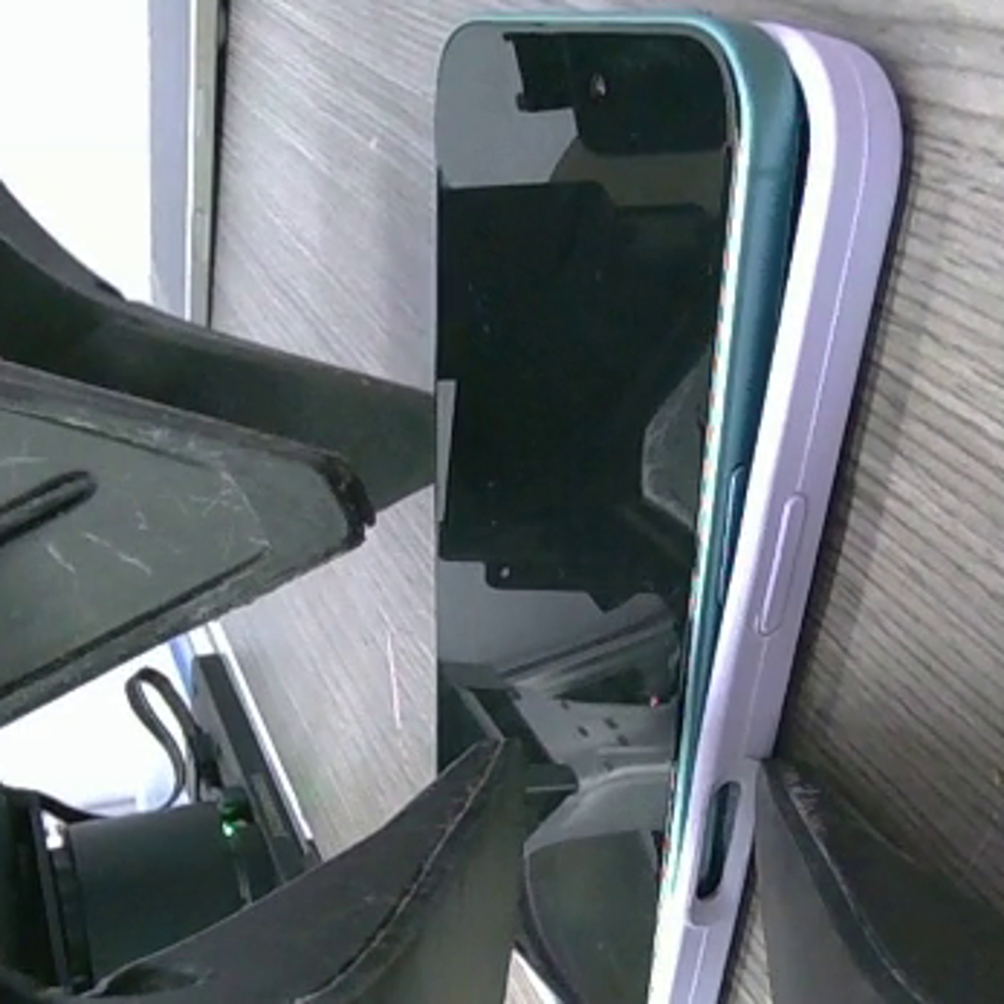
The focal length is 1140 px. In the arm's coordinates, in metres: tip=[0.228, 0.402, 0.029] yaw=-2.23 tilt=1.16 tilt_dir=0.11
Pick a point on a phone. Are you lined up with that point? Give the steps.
Phone: at (617, 154)
Spot straight below the gripper: (658, 776)
Gap right in the image ≈ 0.003 m
Gap up in the image ≈ 0.077 m
Image right, in the arm's axes = (cos(yaw), sin(yaw)) = (cos(-2.23), sin(-2.23)) = (-0.612, -0.790)
Image up, in the arm's axes = (-sin(yaw), cos(yaw)) = (0.790, -0.612)
Move = gap right × image right + gap up × image up = 0.003 × (-0.612, -0.790) + 0.077 × (0.790, -0.612) = (0.059, -0.049) m
Target = tip + move = (0.228, 0.402) + (0.059, -0.049) = (0.287, 0.353) m
Distance to move = √(0.059² + (-0.049)²) = 0.077 m
Lined up (within 0.02 m)? 0.077 ≥ 0.02, so no
